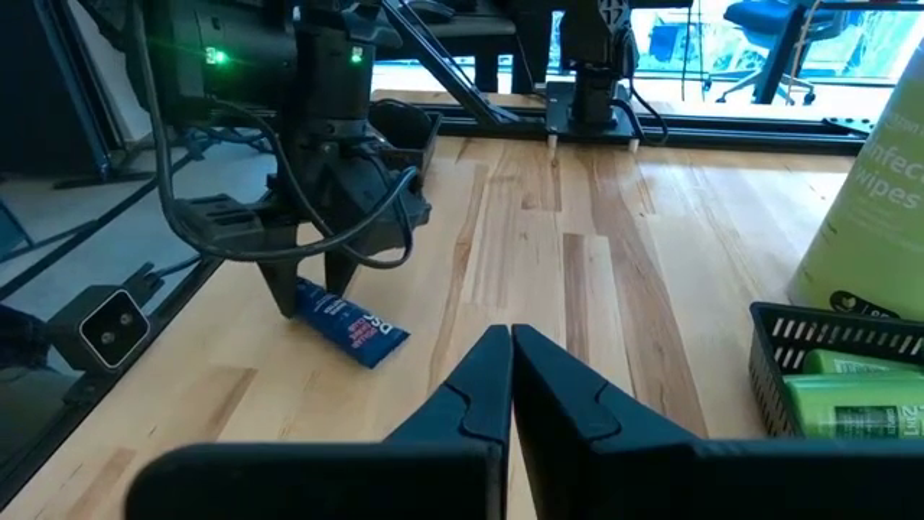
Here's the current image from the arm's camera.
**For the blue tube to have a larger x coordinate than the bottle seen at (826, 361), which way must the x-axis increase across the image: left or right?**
Left

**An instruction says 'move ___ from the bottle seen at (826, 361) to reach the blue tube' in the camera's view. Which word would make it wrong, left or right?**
Right

